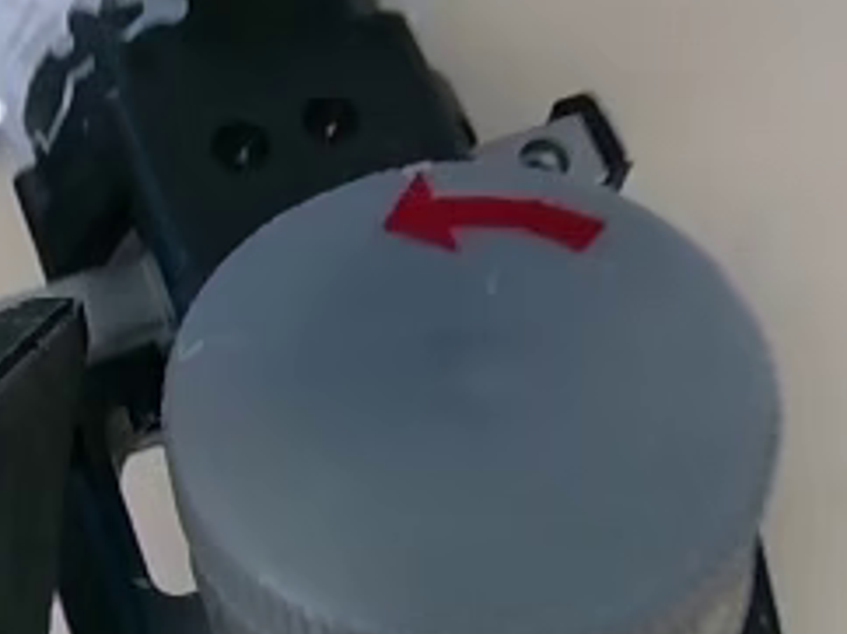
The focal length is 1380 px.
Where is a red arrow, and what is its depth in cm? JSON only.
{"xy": [425, 215], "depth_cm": 11.3}
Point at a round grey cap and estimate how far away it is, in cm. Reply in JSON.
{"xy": [474, 404], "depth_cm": 10.0}
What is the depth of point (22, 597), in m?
0.102
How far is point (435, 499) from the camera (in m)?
0.095
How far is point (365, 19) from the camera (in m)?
0.151
